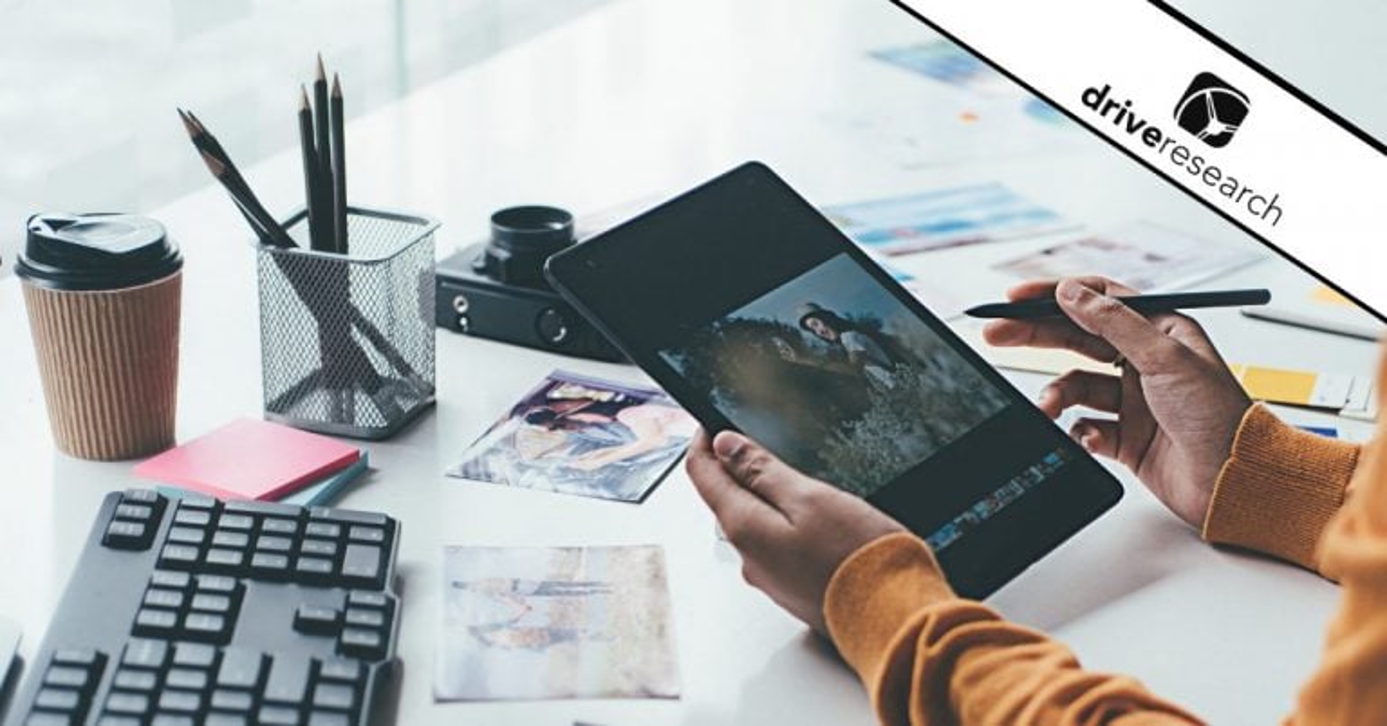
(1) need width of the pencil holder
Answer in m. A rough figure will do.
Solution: 0.08 m
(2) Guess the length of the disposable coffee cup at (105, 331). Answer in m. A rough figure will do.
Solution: 0.10 m
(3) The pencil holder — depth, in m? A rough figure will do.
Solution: 1.08 m
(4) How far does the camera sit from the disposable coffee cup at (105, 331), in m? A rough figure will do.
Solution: 1.03 m
